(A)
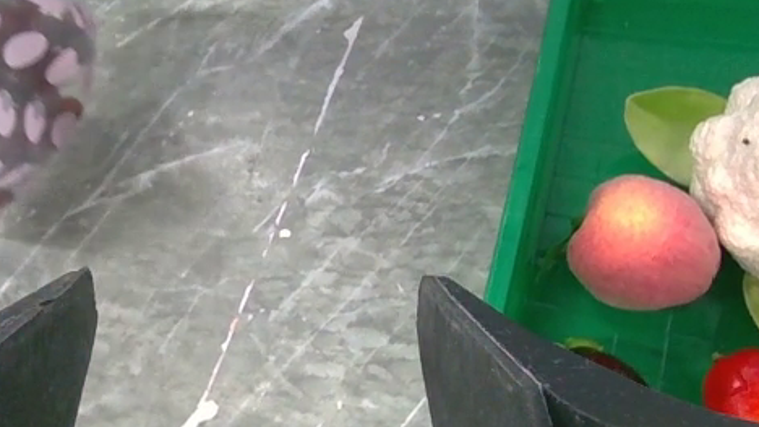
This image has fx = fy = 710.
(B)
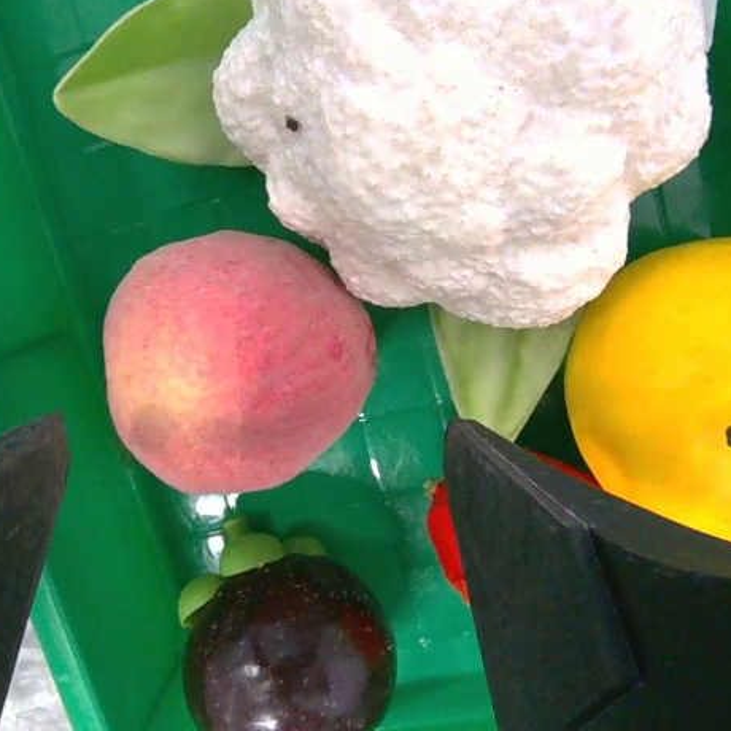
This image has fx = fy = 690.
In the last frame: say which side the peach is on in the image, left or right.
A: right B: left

B

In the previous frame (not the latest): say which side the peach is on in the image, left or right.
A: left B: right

B

